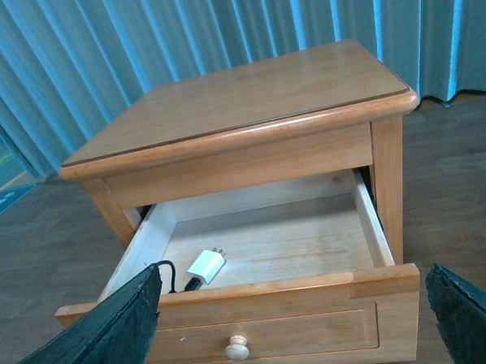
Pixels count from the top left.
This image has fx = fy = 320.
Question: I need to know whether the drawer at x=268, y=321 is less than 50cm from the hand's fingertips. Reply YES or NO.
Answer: YES

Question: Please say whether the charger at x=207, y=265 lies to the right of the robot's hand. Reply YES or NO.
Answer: NO

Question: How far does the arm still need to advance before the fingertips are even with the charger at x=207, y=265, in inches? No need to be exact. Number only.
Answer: 11

